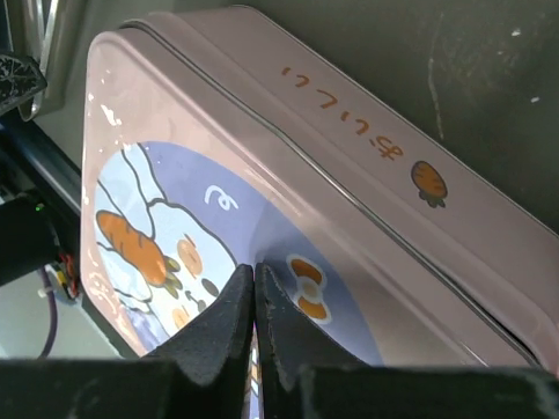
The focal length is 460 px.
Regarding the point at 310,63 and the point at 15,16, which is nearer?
the point at 310,63

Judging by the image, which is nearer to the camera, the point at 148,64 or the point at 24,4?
the point at 148,64

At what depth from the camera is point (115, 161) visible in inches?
6.92

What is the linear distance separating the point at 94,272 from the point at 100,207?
57mm

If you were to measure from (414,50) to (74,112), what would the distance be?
0.243 m

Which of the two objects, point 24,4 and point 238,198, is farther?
point 24,4

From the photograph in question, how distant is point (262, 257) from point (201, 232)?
0.090ft

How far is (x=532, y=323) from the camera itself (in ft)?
0.391

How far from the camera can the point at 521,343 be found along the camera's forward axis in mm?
114

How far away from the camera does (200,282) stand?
0.175 meters

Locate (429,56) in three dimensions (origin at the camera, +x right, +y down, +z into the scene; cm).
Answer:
(5.1, -5.2, 15.5)

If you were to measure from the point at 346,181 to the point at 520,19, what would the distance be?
0.071 meters

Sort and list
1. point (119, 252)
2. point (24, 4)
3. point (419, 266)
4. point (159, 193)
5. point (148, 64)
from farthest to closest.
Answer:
point (24, 4)
point (119, 252)
point (159, 193)
point (148, 64)
point (419, 266)

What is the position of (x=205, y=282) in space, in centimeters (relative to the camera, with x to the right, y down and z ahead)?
(-2.8, 2.8, 17.3)

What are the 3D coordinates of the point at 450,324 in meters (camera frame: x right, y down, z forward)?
(0.042, 0.028, 0.113)

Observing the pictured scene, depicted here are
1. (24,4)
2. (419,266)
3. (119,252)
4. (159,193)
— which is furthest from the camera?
(24,4)

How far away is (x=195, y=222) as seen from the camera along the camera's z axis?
0.520 feet

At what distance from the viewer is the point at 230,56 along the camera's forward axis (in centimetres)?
15.3

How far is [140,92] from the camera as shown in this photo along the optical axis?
0.146 m

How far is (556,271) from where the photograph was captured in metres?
0.139

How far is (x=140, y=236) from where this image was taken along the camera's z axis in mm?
191

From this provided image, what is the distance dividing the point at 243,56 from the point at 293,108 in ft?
0.096

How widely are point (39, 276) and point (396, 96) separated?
438mm
